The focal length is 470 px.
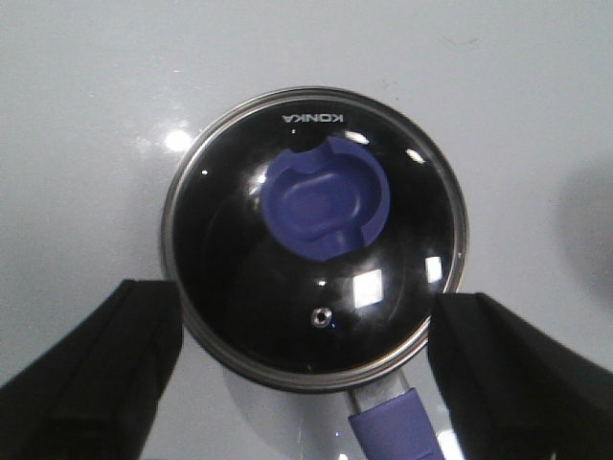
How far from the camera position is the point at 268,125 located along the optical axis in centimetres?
28.0

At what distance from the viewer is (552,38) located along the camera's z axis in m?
0.421

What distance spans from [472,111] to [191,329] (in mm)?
285

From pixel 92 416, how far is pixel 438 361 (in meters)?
0.071

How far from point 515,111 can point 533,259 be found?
0.410 ft

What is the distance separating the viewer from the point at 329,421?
1.040 feet

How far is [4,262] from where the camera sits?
1.093 feet

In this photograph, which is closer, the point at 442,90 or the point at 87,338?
the point at 87,338

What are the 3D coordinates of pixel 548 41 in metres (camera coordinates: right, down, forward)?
(0.212, -0.149, 0.420)

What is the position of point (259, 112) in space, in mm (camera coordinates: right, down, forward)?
(-29, -59, 284)

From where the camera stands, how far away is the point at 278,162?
22.4 centimetres

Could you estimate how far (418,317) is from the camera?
246mm

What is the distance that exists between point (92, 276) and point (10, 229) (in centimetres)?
7.0

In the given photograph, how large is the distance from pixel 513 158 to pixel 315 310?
0.235m

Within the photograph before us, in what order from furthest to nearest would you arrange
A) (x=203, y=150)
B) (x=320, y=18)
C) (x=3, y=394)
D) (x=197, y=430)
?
(x=320, y=18) > (x=197, y=430) > (x=203, y=150) > (x=3, y=394)

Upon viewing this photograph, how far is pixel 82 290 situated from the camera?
1.085 feet

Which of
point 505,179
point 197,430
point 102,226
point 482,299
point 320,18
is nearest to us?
point 482,299

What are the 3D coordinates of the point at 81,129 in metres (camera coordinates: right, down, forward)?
(-0.173, -0.062, 0.367)

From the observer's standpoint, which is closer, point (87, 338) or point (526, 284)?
point (87, 338)

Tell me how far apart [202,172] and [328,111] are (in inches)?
3.30

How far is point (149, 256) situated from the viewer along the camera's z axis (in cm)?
34.1

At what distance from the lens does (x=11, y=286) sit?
0.329m
